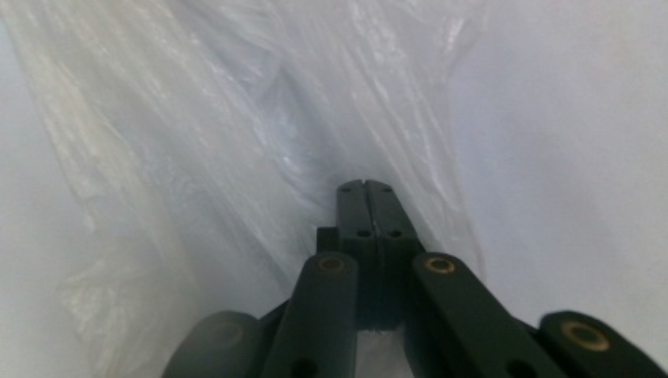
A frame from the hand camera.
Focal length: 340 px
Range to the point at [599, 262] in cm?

12.9 cm

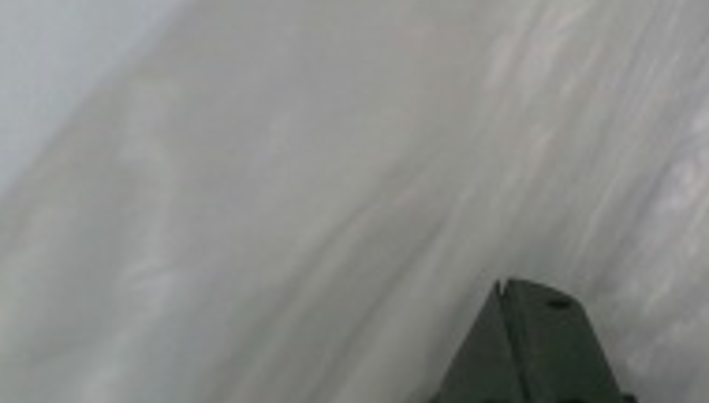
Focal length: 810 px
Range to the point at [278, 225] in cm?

13.3 cm

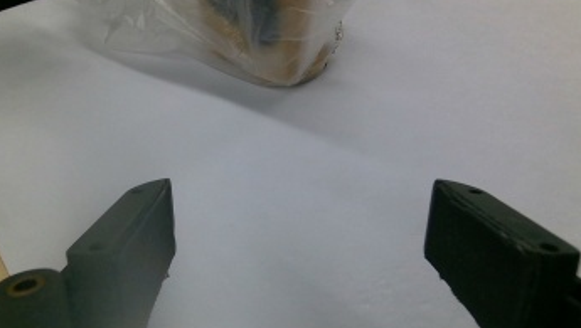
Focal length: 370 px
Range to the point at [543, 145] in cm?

21.5 cm

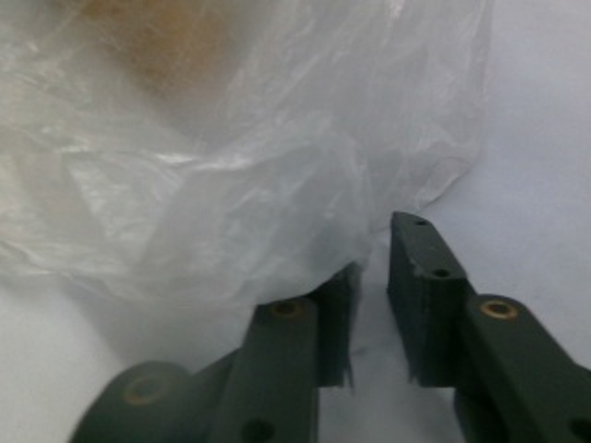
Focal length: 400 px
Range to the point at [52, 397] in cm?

11.3 cm

